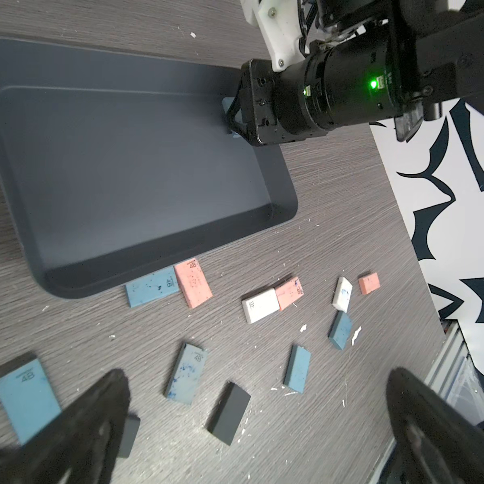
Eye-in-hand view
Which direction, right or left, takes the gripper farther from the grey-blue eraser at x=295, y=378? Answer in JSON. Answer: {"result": "left"}
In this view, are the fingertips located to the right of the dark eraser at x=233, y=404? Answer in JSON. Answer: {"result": true}
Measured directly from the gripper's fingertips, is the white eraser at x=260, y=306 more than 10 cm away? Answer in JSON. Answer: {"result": true}
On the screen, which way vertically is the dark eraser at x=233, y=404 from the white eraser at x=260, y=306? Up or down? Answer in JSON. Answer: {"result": "down"}
